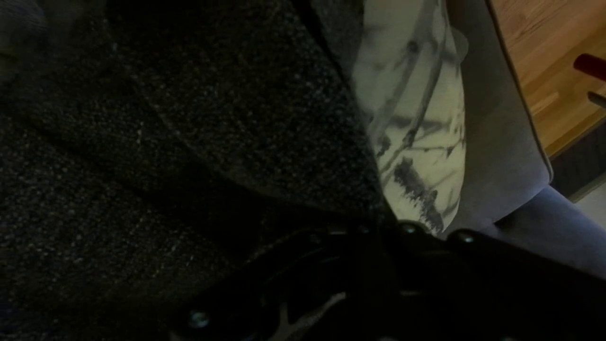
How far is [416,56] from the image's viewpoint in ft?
0.775

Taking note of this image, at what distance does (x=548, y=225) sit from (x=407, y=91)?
70.3 centimetres

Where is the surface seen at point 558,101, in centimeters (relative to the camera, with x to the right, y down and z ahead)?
(92.6, -26.2, 127.5)

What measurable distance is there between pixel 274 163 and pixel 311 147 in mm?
18

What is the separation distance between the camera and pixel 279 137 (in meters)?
0.152

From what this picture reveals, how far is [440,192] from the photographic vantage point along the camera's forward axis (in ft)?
1.084

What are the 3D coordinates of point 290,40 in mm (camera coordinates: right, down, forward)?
(-7, -57, 149)

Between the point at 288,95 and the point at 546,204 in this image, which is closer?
the point at 288,95

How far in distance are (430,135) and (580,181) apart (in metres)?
1.791

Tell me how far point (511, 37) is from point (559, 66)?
0.896 ft

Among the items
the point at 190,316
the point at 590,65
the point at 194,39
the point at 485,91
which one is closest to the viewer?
the point at 190,316

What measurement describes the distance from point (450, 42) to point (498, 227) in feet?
2.243

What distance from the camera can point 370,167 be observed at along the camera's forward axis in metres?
0.150

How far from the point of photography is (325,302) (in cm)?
12.3

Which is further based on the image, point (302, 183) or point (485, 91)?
point (485, 91)

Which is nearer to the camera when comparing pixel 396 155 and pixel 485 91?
pixel 396 155

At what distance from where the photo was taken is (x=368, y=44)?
8.38 inches

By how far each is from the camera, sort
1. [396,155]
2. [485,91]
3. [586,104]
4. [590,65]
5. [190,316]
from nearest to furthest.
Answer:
[190,316] → [396,155] → [590,65] → [485,91] → [586,104]

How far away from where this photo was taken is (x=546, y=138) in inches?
54.27

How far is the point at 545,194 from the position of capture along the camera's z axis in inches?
31.28

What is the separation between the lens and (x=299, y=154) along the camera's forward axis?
153mm

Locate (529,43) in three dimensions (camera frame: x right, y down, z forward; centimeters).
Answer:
(69.4, -40.2, 108.0)

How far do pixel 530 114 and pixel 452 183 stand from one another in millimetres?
384
